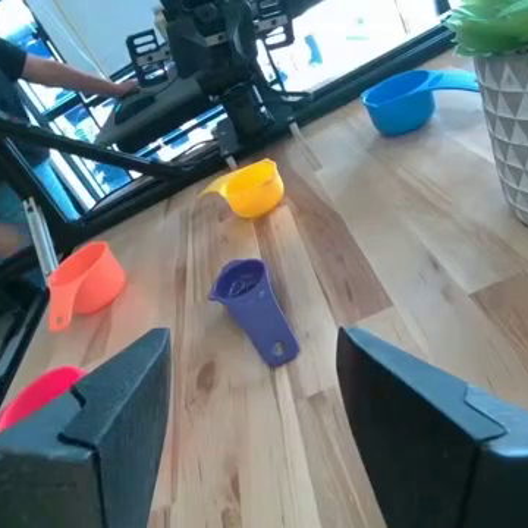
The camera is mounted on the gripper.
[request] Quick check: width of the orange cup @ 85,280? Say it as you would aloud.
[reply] Four inches.
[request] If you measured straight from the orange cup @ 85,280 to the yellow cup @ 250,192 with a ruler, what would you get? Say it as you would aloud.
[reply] Eight inches.
